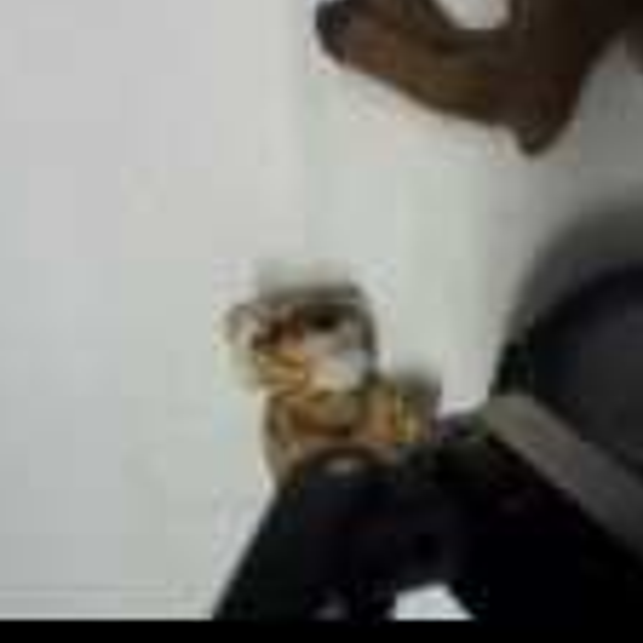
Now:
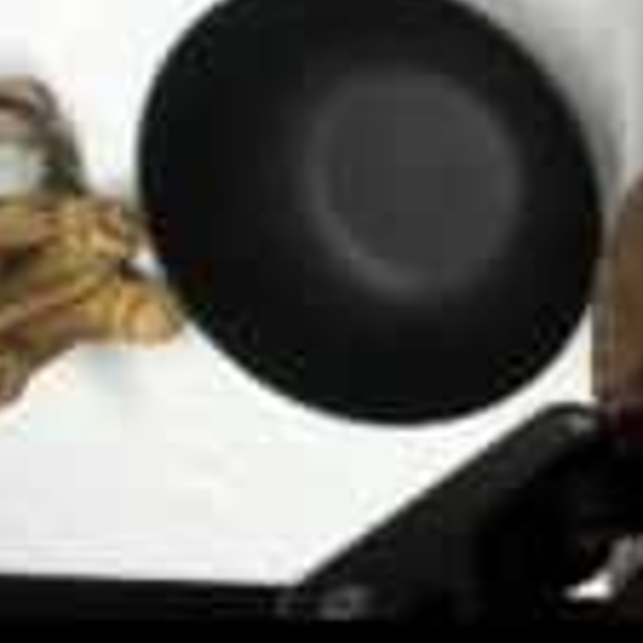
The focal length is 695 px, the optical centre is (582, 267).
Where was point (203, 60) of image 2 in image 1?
[559, 311]
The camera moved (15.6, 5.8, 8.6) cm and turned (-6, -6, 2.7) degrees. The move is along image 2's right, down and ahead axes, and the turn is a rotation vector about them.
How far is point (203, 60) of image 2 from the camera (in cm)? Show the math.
In image 1: (559, 311)
Lens distortion: small
Corrected for the turn = (559, 311) rotated by (6, 6, -2.7) degrees = (632, 237)
Parallax in x = 632 - 203 = 429 px
Pixels from centre = 632 - 582 = 50 px
Depth = (focal length × move right - pixels from centre × move ahead) / parallax = (695 × 15.6 - 50 × 8.6) / 429 = (10842 - 430) / 429 = 10412 / 429 = 24.3 cm
